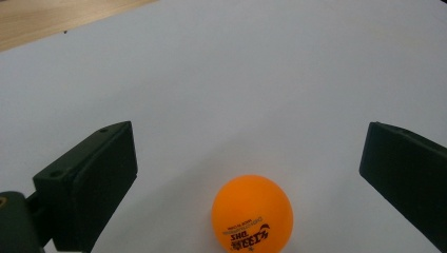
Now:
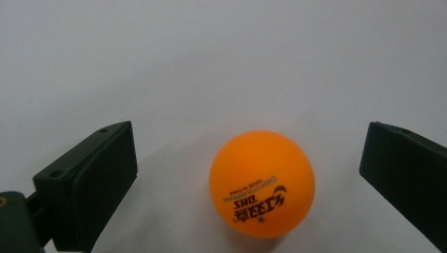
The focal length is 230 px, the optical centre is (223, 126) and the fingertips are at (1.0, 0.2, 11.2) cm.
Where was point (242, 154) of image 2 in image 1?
[237, 197]
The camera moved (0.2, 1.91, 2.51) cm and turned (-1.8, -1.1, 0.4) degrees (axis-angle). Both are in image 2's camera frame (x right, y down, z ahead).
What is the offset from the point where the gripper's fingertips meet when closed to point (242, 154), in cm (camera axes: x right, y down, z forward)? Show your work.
Same point in image 1: (237, 197)
Lens distortion: small
With the camera's turn undone = (237, 197) rotated by (1.8, 1.1, -0.4) degrees = (242, 189)
Shift in y = 189 - 154 = 35 px
Pixels from centre = 189 - 126 = 63 px
Depth = (focal length * move down - pixels from centre * move ahead) / shift = (230 * 1.91 - 63 * 2.51) / 35 = (439.3 - 158.13) / 35 = 281.17 / 35 = 8.0 cm
Right of the camera = (x - centre x) * depth / focal length = (242 - 223) * 8.0 / 230 = 0.7 cm
Down from the camera = (y - centre y) * depth / focal length = (154 - 126) * 8.0 / 230 = 1.0 cm
From the fingertips = (right, down, depth) - fingertips = (0.7, 1.0, 8.0) - (1.0, 0.2, 11.2) = (-0.3, 0.8, -3.2) cm
Would the fingertips close on that exact spot? maybe
